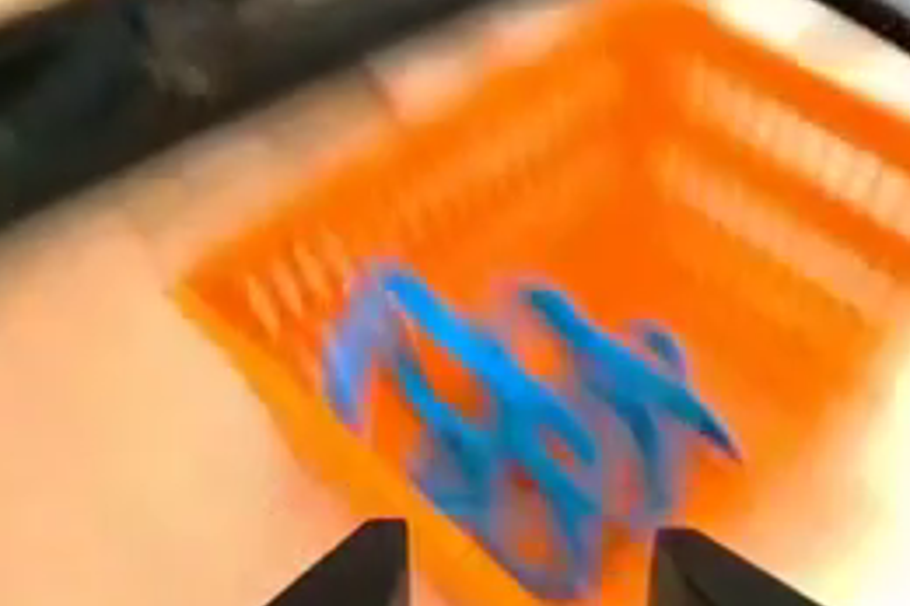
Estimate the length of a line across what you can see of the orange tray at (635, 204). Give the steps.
True size ≈ 11.2 cm
Edge pixels: (448, 105), (807, 465)
Size in pixels = √((807 − 448)² + (465 − 105)²) = 508 px
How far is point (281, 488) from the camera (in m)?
0.240
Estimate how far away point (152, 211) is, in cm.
29.8
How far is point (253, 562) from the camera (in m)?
0.229
